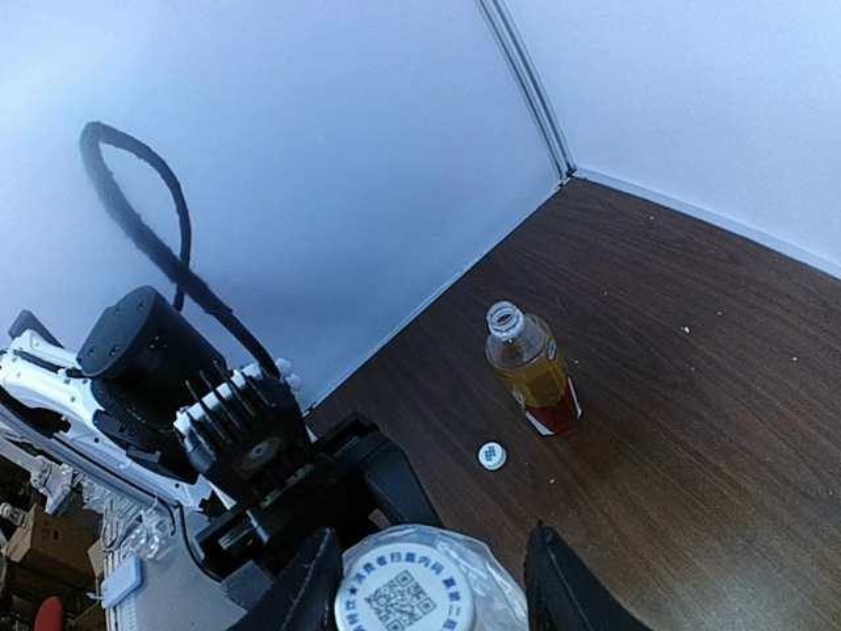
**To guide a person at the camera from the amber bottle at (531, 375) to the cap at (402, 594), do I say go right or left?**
Left.

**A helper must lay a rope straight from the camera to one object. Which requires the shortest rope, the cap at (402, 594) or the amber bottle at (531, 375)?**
The cap.

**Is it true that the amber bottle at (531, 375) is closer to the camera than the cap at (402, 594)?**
No.

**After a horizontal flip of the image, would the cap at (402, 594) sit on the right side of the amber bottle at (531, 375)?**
Yes.

